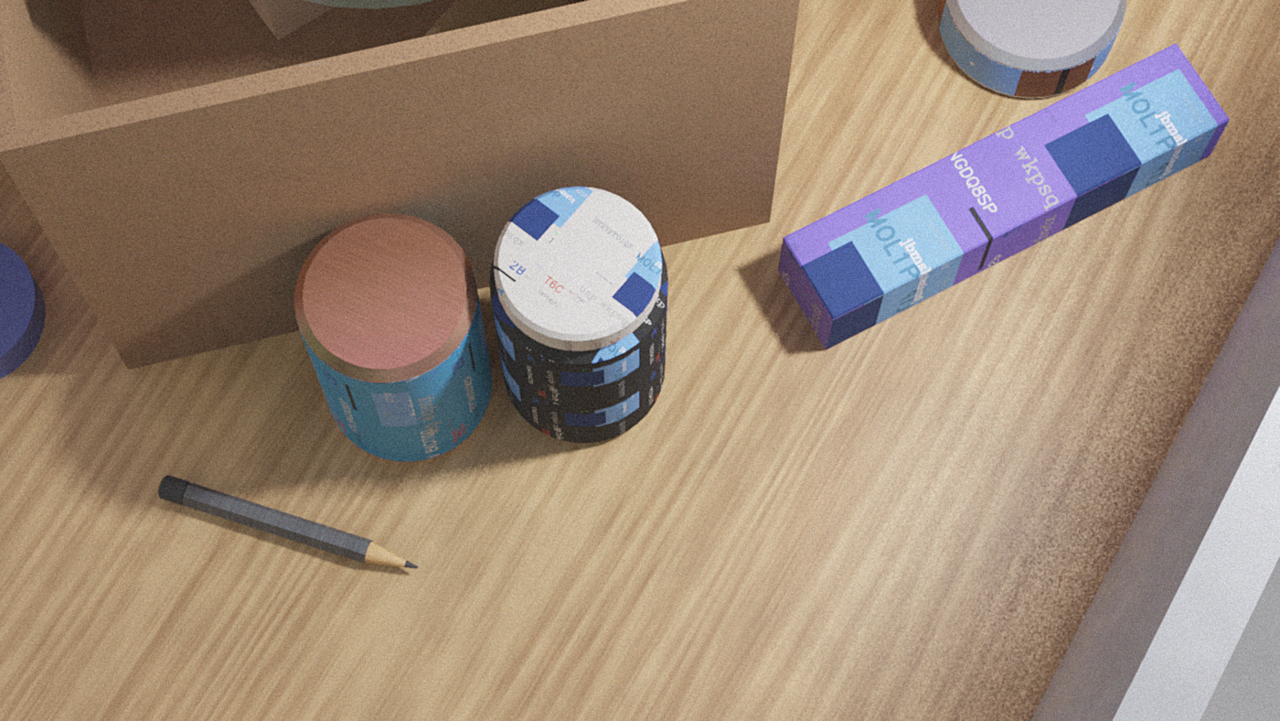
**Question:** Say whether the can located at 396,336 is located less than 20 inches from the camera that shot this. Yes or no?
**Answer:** No

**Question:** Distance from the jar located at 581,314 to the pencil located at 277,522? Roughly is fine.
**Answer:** 7 inches

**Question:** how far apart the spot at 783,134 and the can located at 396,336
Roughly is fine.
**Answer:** 10 inches

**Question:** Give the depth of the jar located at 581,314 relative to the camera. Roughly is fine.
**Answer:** 34 inches

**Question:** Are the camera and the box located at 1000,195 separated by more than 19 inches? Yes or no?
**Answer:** Yes

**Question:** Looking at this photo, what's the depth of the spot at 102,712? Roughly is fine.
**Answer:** 37 inches

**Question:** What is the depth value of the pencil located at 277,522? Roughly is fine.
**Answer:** 38 inches

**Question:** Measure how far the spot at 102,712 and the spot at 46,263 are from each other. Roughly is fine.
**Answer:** 8 inches

